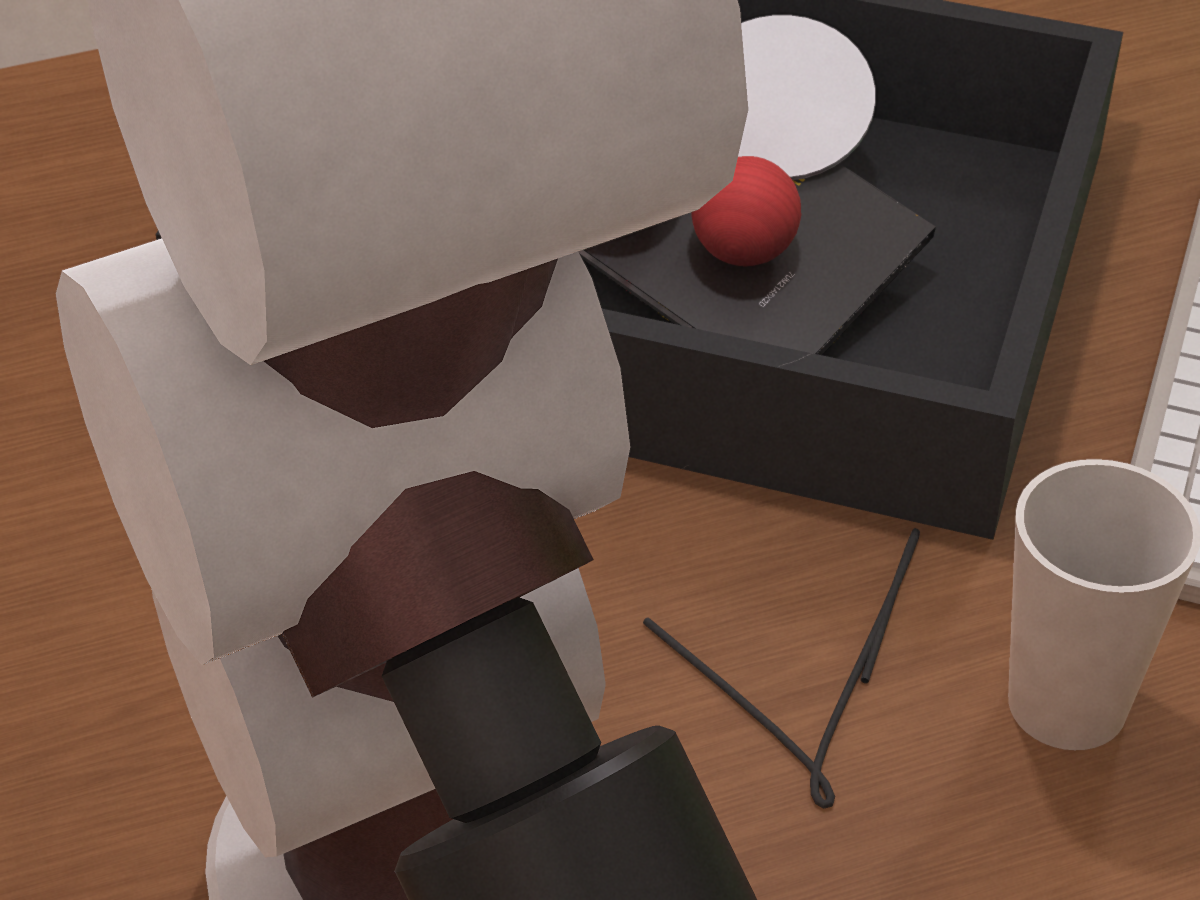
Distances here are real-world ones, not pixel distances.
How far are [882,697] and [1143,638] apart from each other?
12.2cm

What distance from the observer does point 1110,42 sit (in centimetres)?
115.3

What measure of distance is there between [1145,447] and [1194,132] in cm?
26.6

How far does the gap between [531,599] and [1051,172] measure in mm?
563

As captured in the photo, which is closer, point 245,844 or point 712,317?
point 245,844

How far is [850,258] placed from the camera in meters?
1.099

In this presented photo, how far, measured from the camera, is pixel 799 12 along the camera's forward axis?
119.7cm

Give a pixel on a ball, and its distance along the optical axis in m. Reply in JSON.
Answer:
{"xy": [750, 214], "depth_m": 1.055}

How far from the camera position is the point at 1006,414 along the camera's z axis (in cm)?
95.9

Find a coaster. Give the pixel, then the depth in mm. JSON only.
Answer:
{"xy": [803, 94], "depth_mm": 1134}

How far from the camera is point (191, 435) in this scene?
1.794 ft

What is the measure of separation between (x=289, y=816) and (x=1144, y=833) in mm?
364

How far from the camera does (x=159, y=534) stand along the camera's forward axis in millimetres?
592

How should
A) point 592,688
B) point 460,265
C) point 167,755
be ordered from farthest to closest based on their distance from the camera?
1. point 167,755
2. point 592,688
3. point 460,265

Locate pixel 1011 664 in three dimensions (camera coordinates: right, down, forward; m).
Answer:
(0.168, 0.087, 0.923)

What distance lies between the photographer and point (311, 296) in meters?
0.492

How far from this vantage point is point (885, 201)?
111.6 centimetres

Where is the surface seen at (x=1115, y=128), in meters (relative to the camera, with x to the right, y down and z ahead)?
(0.279, -0.174, 1.226)

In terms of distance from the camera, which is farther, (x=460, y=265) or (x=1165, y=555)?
(x=1165, y=555)
